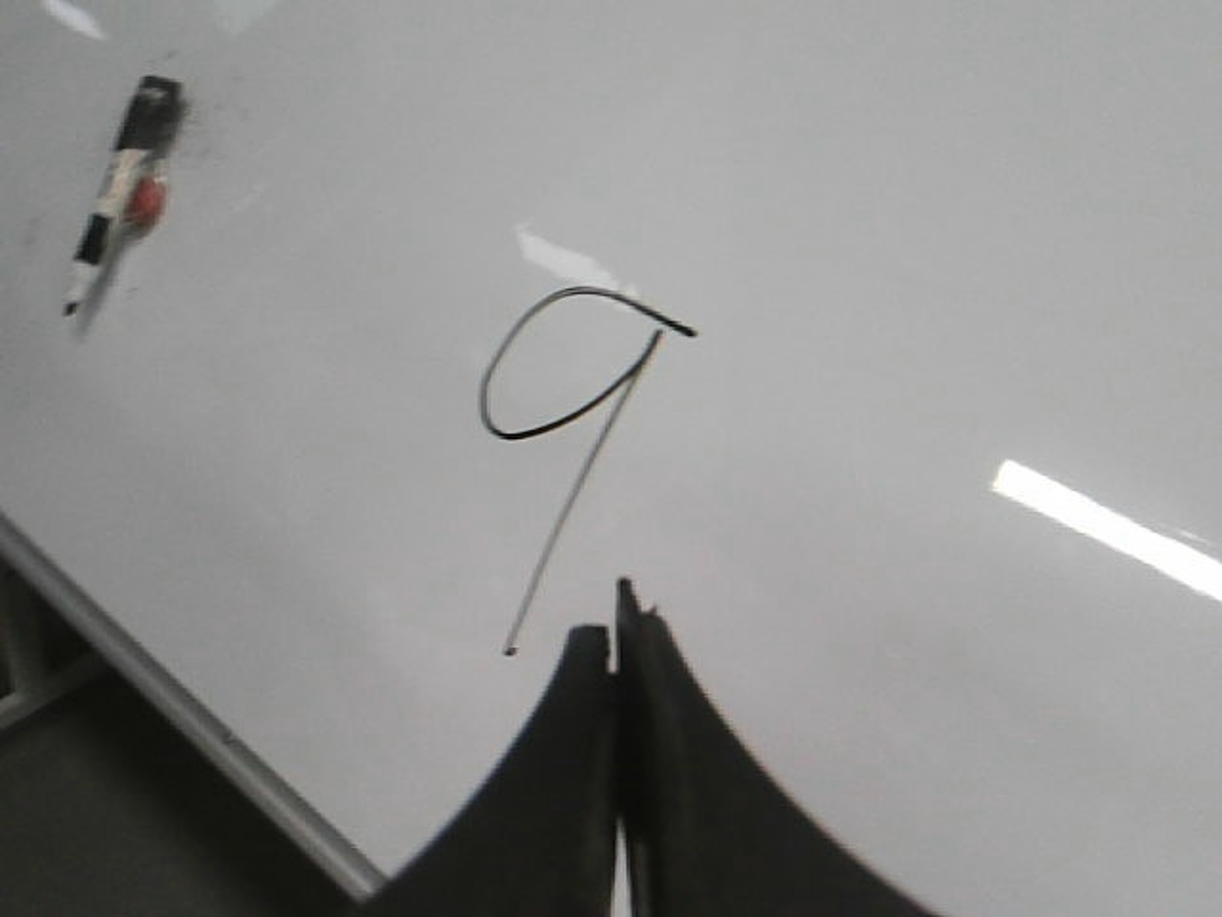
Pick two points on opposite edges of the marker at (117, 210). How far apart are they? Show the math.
True size ~ 13.7 cm
Endpoints: (83, 300), (167, 78)
Apparent size = sqrt((167 - 83)**2 + (300 - 78)**2) = 237 px
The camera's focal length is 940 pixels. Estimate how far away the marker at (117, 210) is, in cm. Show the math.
Distance = focal length * true size / apparent size = 940 * 13.7 / 237 = 54.3 cm
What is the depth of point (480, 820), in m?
0.07
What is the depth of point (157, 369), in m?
0.53
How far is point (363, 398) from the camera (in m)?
0.47
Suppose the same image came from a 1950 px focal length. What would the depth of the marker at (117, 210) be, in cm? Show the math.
Distance = focal length * true size / apparent size = 1950 * 13.7 / 237 = 112.7 cm
